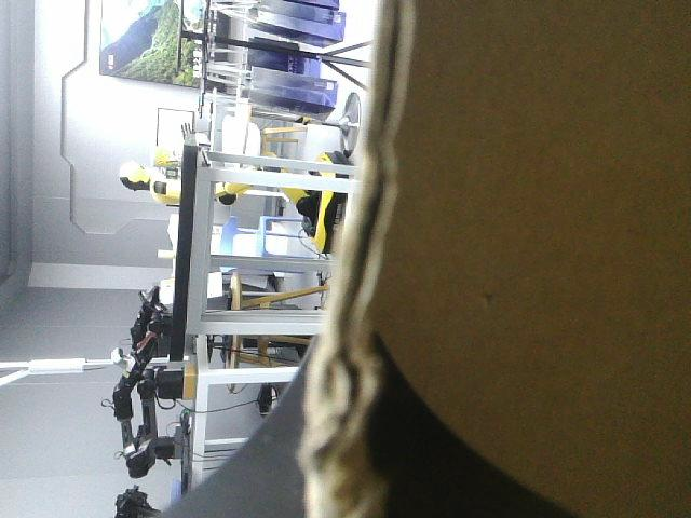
How far apart are the spot at pixel [23, 444] and the spot at pixel [324, 94] in real space, point to point?
a. 0.98 metres
b. 0.51 metres
c. 3.57 metres
d. 1.87 metres
c.
Which is the closer of the two, the spot at pixel [246, 474] or the spot at pixel [150, 19]?
a. the spot at pixel [246, 474]
b. the spot at pixel [150, 19]
a.
Based on this photo, what's the distance between the spot at pixel [246, 474] and the spot at pixel [348, 137]?
a. 3.87 metres
b. 12.24 metres
c. 6.88 metres
d. 2.17 metres
a.
Report the depth value at the spot at pixel [24, 22].
a. 3.11 metres
b. 5.43 metres
b.
is the spot at pixel [286, 96] closer than 1 metre to the camera
a. No
b. Yes
a.
Report the depth value at the spot at pixel [348, 137].
a. 3.87 metres
b. 2.22 metres
a.
closer to camera: the spot at pixel [324, 94] or the spot at pixel [23, 444]?
a. the spot at pixel [23, 444]
b. the spot at pixel [324, 94]
b.
